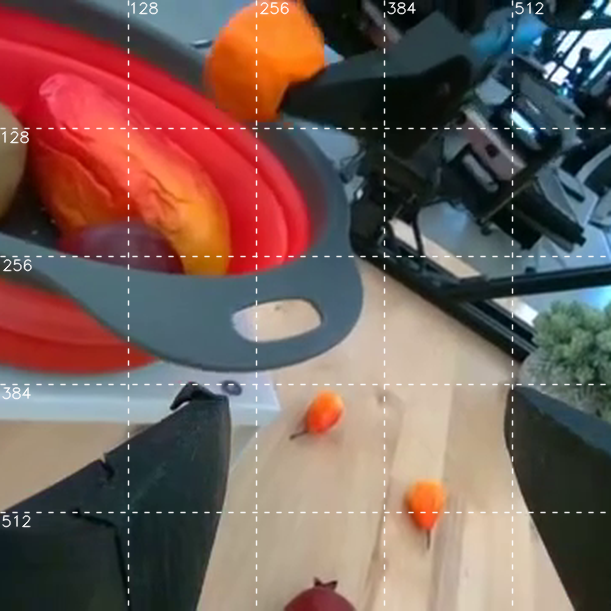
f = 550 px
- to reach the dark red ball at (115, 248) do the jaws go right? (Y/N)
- N
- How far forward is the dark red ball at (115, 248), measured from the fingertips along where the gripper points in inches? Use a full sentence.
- Ignoring sideways offset, the dark red ball at (115, 248) is ahead of the fingertips along the tool axis by 3.3 inches.
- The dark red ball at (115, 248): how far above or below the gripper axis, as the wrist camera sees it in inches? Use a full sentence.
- The tool-frame vertical offset from the gripper line to the dark red ball at (115, 248) comes out to 0.5 inches up.
